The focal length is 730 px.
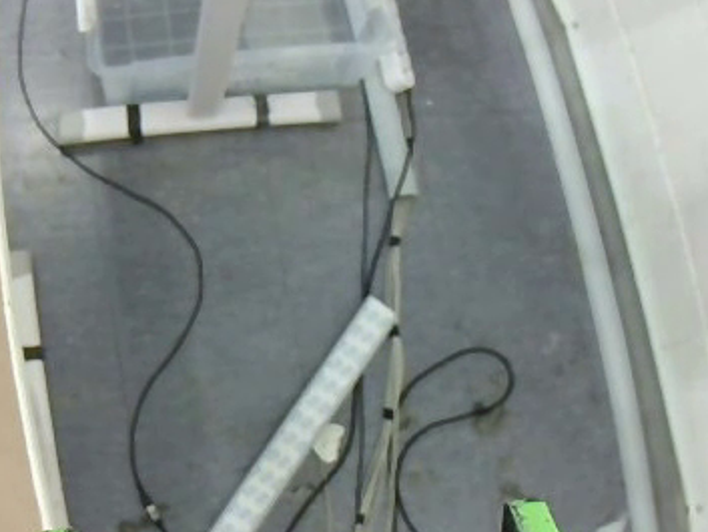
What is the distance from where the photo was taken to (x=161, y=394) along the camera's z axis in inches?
45.20

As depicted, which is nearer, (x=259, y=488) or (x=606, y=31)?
(x=259, y=488)

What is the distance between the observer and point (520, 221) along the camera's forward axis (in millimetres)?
1399

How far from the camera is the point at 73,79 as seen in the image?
1.245 meters

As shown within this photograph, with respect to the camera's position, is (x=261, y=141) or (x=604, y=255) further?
(x=604, y=255)

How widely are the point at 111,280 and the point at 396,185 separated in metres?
0.538

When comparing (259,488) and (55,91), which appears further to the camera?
(55,91)

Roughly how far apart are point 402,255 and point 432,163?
0.655 ft

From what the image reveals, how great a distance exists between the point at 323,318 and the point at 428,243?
24.3cm

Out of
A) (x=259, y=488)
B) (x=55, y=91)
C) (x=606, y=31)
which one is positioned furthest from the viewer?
(x=606, y=31)

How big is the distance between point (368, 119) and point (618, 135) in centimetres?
49.1

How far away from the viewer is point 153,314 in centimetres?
117.7

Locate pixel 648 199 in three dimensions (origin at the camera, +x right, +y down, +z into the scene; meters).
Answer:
(0.555, -0.134, 1.304)

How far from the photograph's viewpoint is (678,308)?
1.249 m

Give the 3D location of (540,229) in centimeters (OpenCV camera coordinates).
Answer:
(36.6, -7.5, 140.7)

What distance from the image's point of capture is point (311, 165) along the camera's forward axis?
1316 millimetres

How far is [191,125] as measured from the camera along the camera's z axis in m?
1.250

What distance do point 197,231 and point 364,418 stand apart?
427 millimetres

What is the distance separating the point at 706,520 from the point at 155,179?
1178mm

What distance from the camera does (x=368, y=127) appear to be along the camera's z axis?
53.75 inches

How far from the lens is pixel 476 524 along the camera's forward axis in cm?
121.6

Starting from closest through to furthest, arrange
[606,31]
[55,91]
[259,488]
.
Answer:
[259,488] < [55,91] < [606,31]

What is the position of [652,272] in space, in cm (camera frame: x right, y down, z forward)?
(56.6, 0.2, 131.0)
